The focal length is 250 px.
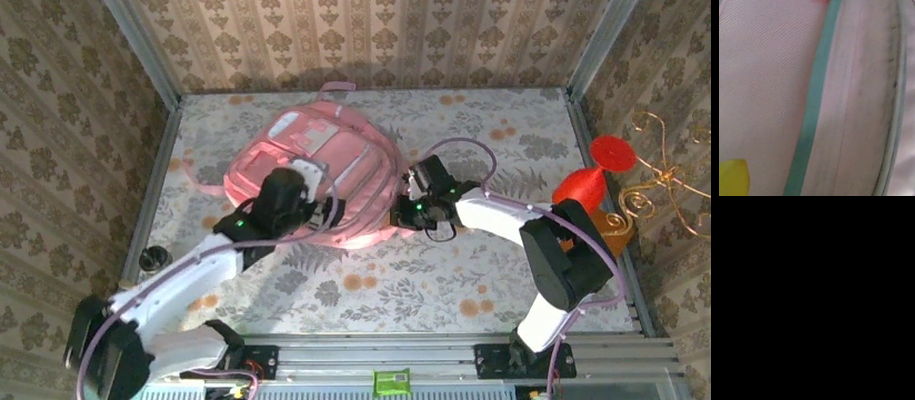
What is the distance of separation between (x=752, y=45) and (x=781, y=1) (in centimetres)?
4.6

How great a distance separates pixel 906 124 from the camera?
0.529ft

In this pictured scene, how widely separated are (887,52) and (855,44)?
0.078 ft

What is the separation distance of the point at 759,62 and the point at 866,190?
112 mm

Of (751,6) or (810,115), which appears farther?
(751,6)

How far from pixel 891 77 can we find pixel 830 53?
0.146 feet

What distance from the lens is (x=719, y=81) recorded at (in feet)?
0.59

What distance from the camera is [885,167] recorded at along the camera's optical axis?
5.43 inches

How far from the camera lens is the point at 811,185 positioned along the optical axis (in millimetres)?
142

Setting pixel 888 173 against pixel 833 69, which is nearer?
pixel 888 173

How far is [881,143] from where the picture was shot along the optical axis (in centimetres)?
14.3

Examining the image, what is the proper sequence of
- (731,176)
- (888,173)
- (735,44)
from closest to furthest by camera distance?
(731,176) → (888,173) → (735,44)

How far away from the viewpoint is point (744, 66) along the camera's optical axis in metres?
0.18

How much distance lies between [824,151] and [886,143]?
0.04m

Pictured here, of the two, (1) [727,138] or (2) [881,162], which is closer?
(2) [881,162]

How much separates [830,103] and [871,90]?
0.03 metres

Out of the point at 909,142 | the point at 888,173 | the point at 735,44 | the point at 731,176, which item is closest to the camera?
the point at 731,176

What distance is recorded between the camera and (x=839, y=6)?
0.18 m

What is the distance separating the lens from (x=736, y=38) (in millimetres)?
192

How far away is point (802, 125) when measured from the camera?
0.505 feet

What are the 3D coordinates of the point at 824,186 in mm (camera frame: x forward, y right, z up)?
(142, 5, -50)

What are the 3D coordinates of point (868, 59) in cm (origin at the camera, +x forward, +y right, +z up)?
(16.4, 3.5, 2.7)

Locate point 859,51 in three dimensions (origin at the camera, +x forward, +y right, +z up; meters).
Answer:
(0.168, 0.030, 0.032)
